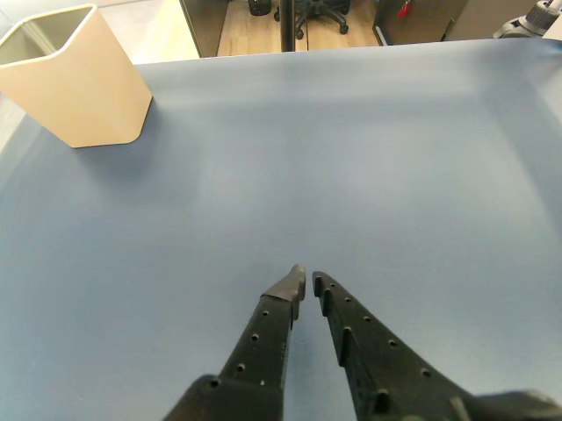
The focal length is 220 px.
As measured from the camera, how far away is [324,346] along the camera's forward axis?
0.137m

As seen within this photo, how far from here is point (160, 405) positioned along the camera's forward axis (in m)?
0.136

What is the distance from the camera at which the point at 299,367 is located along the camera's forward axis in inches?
5.25

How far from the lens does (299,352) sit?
13.7 cm

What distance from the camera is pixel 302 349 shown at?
0.137 meters

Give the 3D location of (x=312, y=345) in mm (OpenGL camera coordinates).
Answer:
(24, -86, -138)

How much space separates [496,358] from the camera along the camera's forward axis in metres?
0.133

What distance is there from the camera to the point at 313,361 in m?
0.134

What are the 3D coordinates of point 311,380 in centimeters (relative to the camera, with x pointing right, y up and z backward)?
(2.2, -10.2, -13.0)

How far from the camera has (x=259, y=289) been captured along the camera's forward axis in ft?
0.529
